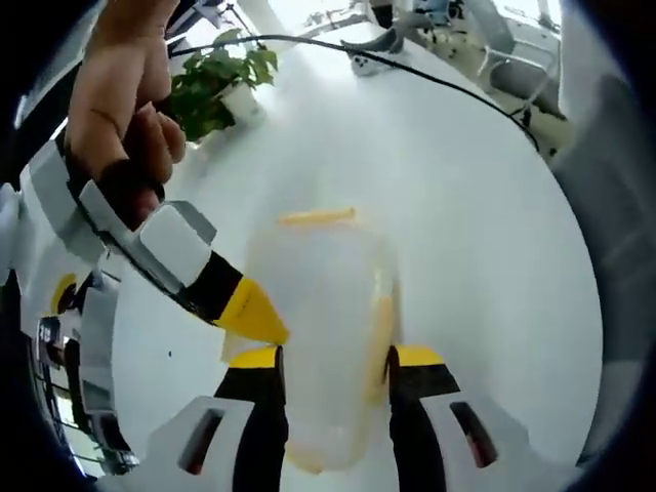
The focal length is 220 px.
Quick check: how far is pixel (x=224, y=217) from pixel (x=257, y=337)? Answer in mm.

That's roughly 292 mm.

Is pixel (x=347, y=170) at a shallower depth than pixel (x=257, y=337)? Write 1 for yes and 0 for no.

0

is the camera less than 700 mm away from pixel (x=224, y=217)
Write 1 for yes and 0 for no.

1

